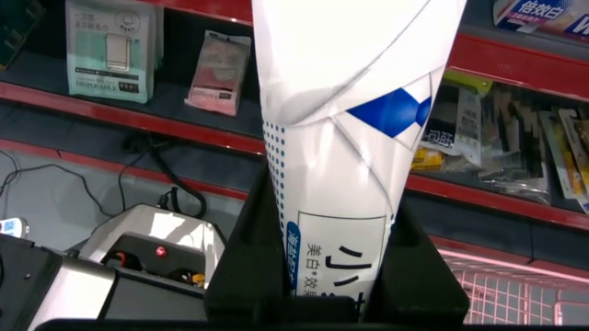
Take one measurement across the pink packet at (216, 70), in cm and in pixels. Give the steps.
True size ≈ 11.4 cm
Opposite edges: (197, 66), (243, 77)
Size in the image = √((243 - 197)² + (77 - 66)²) = 47 px
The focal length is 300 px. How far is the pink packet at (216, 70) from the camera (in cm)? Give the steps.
Distance from the camera = focal length · true size / size in the image = 300 · 11.4 / 47 = 72.8 cm
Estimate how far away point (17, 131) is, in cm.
113.9
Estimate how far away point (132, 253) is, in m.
0.893
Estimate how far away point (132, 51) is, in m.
0.695
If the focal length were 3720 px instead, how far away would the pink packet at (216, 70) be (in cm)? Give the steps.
Distance from the camera = focal length · true size / size in the image = 3720 · 11.4 / 47 = 902.3 cm
